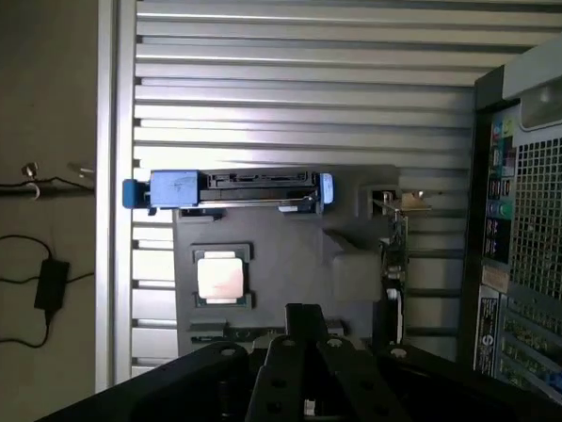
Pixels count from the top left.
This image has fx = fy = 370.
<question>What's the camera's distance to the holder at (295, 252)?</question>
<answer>35.6 centimetres.</answer>
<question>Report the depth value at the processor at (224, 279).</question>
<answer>34.3 centimetres.</answer>
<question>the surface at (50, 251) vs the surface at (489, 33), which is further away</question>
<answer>The surface at (50, 251).</answer>
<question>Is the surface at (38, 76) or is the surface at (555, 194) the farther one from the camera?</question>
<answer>The surface at (38, 76).</answer>
